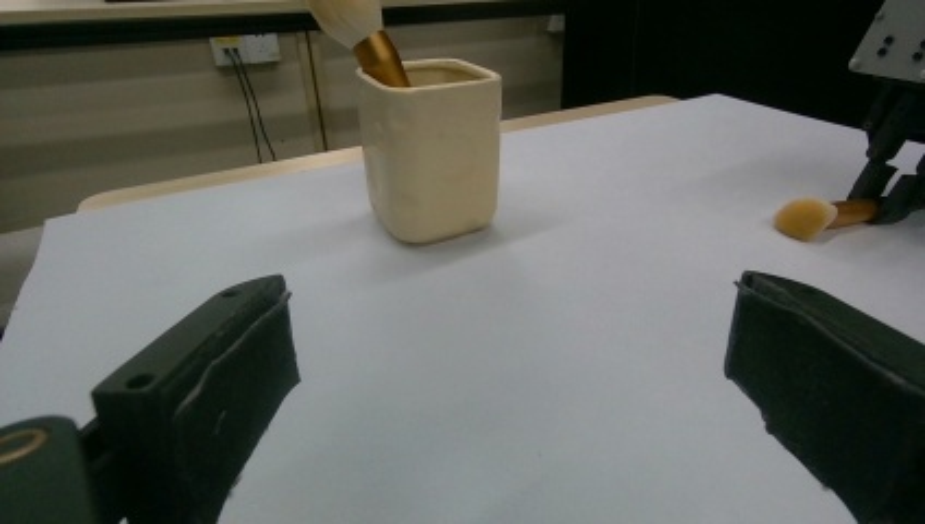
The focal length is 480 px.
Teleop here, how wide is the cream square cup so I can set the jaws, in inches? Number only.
3.7
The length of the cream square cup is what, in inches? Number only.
5.3
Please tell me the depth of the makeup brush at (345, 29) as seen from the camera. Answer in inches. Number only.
11.6
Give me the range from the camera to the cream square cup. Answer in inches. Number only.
11.3
